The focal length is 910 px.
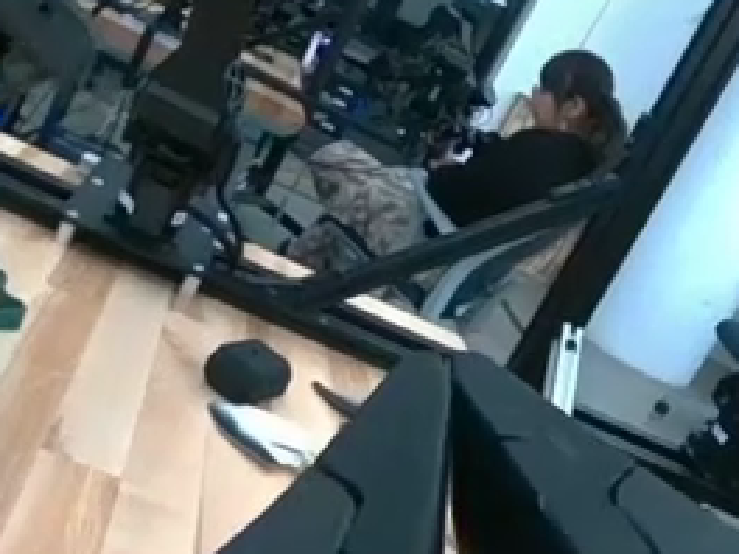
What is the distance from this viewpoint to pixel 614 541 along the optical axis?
6.2 centimetres

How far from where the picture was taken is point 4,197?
0.799 m

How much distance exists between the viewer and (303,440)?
25.49 inches

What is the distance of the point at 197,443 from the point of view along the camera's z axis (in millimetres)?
579

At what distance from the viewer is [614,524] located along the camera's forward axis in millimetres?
65

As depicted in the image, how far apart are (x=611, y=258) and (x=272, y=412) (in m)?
0.350

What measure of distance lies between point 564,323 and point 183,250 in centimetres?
35.3

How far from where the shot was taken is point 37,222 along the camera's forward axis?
0.784 m

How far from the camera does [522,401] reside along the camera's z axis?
3.52 inches

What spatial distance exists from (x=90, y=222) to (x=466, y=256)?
1.114ft

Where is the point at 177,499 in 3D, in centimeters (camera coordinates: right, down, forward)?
(-10.8, 12.5, 51.6)

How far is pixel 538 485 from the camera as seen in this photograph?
0.071 meters

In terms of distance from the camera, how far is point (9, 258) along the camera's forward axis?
69.2 cm

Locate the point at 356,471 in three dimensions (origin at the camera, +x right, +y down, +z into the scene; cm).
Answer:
(-0.1, 1.6, 7.4)

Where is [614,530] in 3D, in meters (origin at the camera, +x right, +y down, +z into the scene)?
(0.017, 0.018, 0.064)
